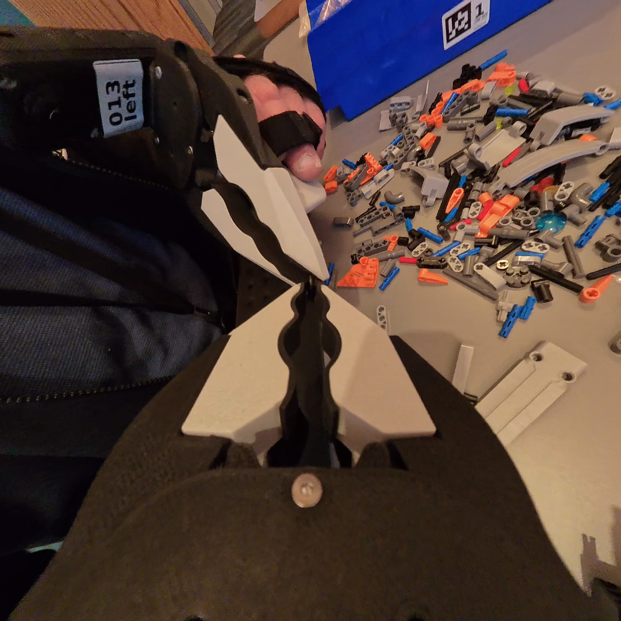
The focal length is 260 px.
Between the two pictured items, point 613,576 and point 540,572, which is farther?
point 613,576

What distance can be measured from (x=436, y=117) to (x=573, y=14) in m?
0.135

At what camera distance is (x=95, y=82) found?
13.4 centimetres

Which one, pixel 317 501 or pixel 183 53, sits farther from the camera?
pixel 183 53

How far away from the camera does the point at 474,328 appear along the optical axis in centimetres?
18.9

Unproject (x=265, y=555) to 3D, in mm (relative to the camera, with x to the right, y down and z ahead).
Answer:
(-7, 39, 42)

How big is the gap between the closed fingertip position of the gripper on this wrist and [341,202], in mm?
183

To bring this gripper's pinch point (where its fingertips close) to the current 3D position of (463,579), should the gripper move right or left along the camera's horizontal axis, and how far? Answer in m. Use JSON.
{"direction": "right", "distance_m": 0.023}

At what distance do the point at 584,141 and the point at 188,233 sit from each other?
372mm

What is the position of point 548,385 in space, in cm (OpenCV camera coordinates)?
(14.0, 4.4, 15.3)

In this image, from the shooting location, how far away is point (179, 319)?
11.03 inches

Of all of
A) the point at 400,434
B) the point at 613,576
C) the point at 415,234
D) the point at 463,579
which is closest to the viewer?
the point at 463,579

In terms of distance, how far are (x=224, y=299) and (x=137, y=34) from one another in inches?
9.24

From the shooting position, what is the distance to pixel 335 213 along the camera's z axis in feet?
0.965

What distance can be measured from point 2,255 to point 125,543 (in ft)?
0.852

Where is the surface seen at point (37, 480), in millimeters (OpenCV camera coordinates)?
(-187, 116, 179)

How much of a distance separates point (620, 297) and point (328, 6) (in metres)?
0.404

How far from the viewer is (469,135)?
23.6 centimetres

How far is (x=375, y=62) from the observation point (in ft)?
0.908

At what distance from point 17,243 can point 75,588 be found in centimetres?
26.9

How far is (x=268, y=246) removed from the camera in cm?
16.3

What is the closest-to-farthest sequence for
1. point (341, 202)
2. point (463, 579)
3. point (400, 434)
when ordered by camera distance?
point (463, 579) < point (400, 434) < point (341, 202)

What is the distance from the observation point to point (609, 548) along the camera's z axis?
128mm

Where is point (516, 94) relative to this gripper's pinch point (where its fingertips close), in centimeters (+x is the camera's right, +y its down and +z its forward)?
(18.3, -17.8, 8.0)

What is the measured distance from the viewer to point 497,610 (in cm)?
3.7

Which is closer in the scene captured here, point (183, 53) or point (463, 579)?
point (463, 579)

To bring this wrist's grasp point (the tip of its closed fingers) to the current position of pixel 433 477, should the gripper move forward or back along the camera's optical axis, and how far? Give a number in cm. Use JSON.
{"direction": "back", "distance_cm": 9.7}
